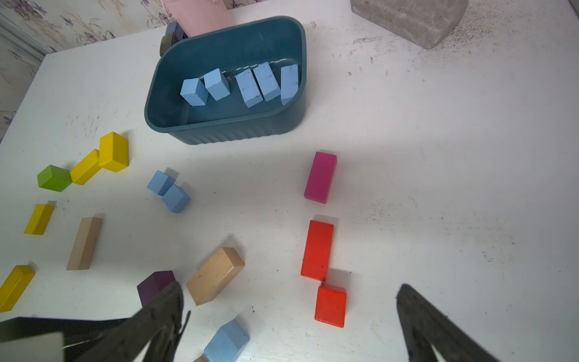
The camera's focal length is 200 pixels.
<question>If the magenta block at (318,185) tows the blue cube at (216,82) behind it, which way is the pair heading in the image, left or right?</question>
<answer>right</answer>
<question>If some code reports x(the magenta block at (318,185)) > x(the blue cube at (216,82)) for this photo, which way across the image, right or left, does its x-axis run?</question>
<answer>right</answer>
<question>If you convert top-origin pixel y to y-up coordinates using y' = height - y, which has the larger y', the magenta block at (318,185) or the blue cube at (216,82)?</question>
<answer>the blue cube</answer>
